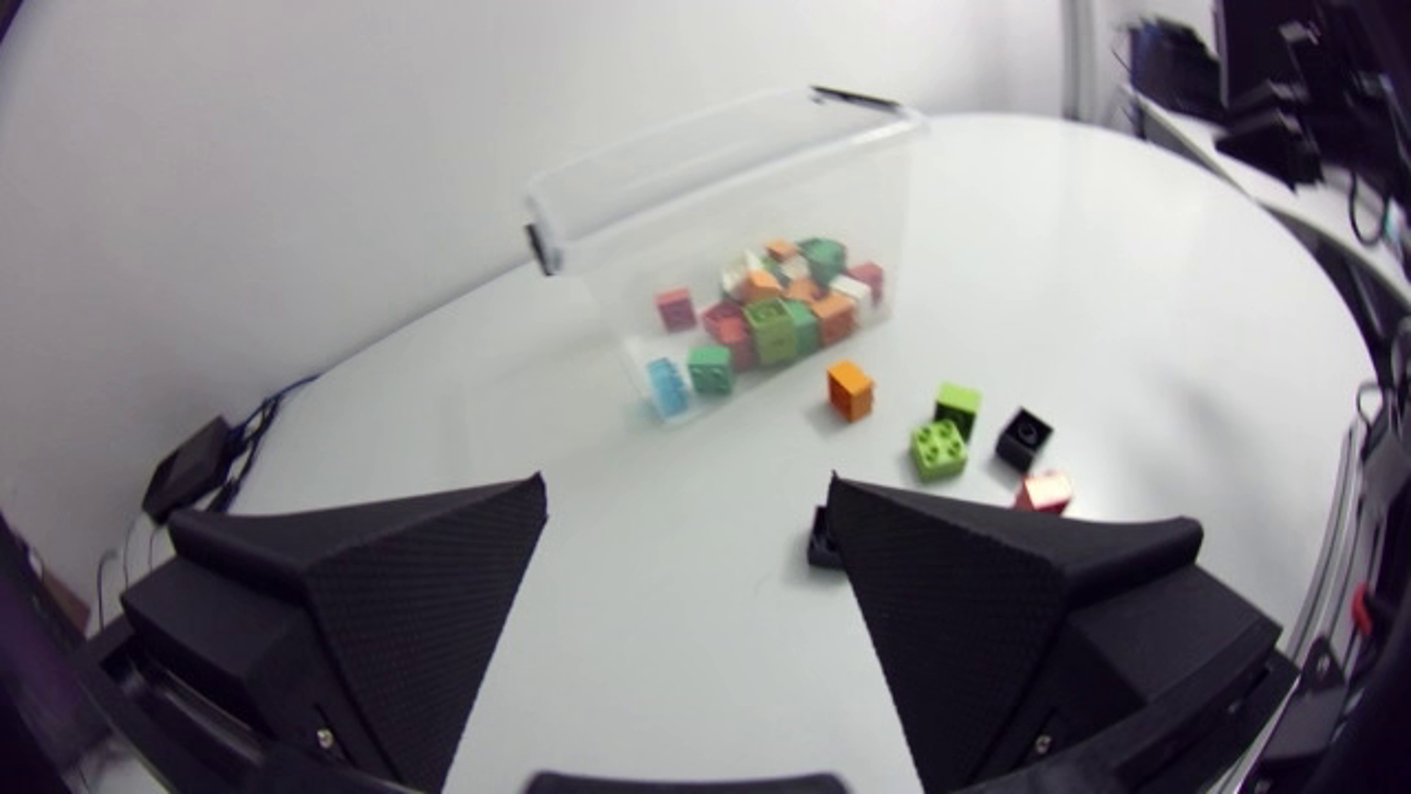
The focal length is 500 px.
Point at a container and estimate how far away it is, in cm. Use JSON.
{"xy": [722, 223], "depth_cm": 29.0}
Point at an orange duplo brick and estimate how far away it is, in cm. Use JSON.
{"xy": [849, 384], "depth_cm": 33.3}
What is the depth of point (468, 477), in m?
0.398
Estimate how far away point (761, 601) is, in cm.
26.8
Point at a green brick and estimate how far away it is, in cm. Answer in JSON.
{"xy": [938, 444], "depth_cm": 29.1}
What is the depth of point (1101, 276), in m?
0.380
